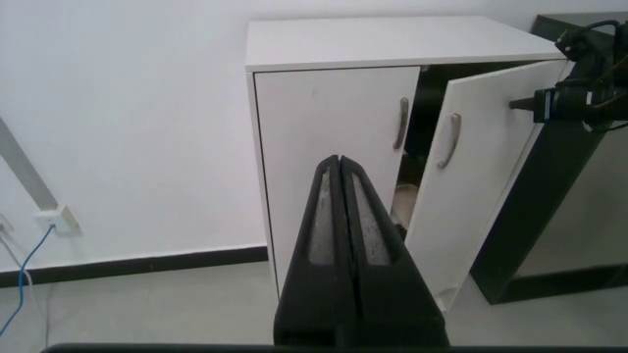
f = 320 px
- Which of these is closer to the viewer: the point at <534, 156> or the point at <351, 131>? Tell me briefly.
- Should be the point at <351, 131>.
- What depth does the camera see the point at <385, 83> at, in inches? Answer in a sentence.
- I'd estimate 18.0 inches.
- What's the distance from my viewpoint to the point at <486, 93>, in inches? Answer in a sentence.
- The depth is 18.4 inches.
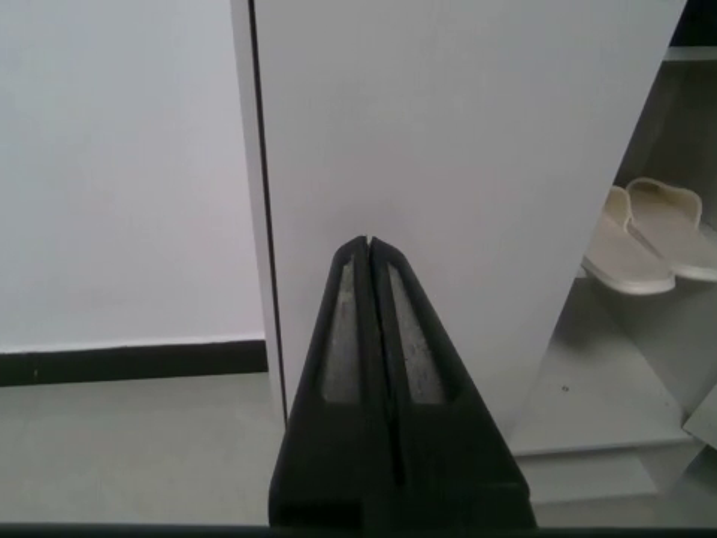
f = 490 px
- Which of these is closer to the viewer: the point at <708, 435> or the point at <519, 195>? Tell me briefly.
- Should be the point at <519, 195>.
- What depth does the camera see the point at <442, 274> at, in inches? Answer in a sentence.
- I'd estimate 14.3 inches.
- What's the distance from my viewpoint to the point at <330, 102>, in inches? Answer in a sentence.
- The depth is 10.7 inches.
